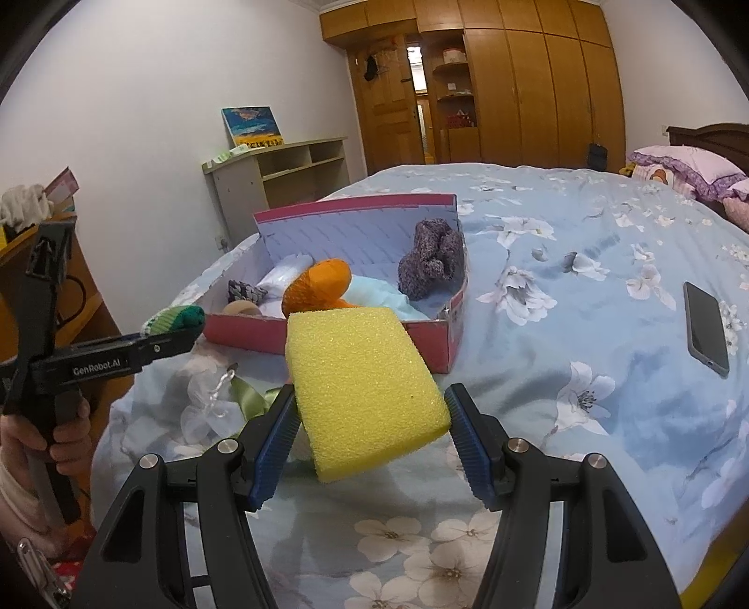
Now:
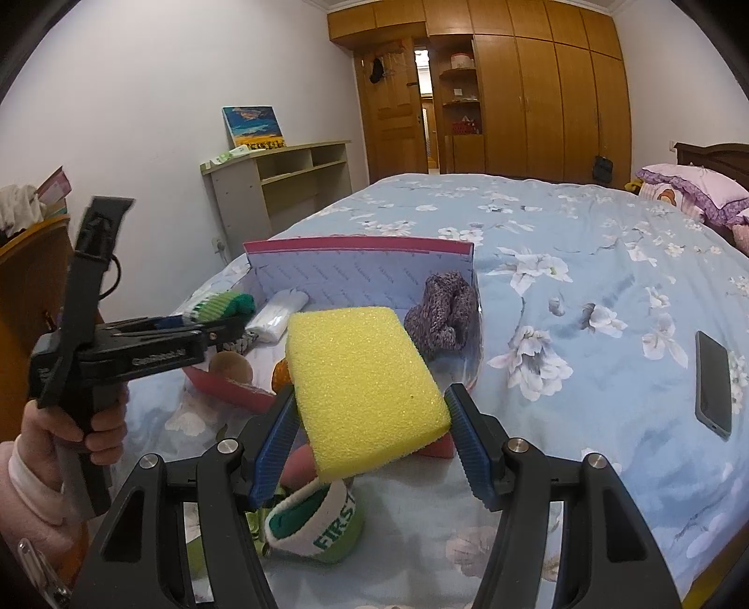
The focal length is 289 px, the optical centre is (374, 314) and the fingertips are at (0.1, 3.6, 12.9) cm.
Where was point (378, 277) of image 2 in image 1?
[374, 233]
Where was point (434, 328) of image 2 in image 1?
[423, 258]
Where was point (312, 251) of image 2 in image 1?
[316, 215]
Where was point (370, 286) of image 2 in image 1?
[367, 242]
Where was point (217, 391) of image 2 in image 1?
[229, 335]
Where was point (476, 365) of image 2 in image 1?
[461, 285]
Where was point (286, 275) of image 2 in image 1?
[292, 240]
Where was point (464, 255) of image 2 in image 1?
[449, 206]
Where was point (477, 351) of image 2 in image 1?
[464, 278]
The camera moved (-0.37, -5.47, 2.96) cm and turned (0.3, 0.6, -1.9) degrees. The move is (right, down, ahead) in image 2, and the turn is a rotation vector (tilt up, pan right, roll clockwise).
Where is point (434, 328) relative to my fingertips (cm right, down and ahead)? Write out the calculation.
Match in image 1: (423, 258)
Lens distortion: small
With the camera's turn undone = (423, 258) rotated by (-0.3, -0.6, 1.9) degrees = (422, 261)
Parallax in y = 261 - 328 = -67 px
Pixels from centre = 261 - 314 = -53 px
Depth = (focal length * move down - pixels from centre * move ahead) / parallax = (289 * (-5.47) - (-53) * 2.96) / (-67) = (-1580.83 - (-156.88)) / (-67) = -1423.95 / (-67) = 21.3 cm
Right of the camera = (x - centre x) * depth / focal length = (434 - 374) * 21.3 / 289 = 4.4 cm
Down from the camera = (y - centre y) * depth / focal length = (328 - 314) * 21.3 / 289 = 1.0 cm
Offset = (right, down, depth) - fingertips = (4.4, 1.0, 21.3) - (0.1, 3.6, 12.9) = (4.3, -2.6, 8.4) cm
Between the fingers? no
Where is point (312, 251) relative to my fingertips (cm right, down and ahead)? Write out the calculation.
Match in image 1: (316, 215)
Lens distortion: too large to triangulate
Depth by eye ≈ 31.0 cm
Right of the camera ≈ -6.8 cm
Down from the camera ≈ -6.9 cm
Offset = (right, down, depth) - fingertips = (-6.8, -6.9, 31.0) - (0.1, 3.6, 12.9) = (-6.9, -10.5, 18.1) cm
Between the fingers? no
